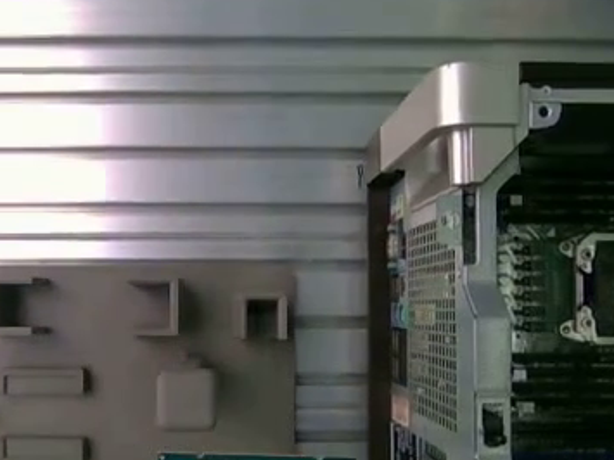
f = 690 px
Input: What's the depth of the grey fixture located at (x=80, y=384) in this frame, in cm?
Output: 44.0 centimetres
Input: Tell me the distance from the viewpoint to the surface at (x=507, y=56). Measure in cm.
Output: 52.6 centimetres
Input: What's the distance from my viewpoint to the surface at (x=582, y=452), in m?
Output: 0.473 metres
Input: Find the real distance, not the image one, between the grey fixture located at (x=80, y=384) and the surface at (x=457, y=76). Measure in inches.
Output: 11.8 inches
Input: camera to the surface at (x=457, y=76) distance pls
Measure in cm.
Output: 33.7 centimetres
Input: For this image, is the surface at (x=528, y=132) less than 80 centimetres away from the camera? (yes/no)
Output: yes
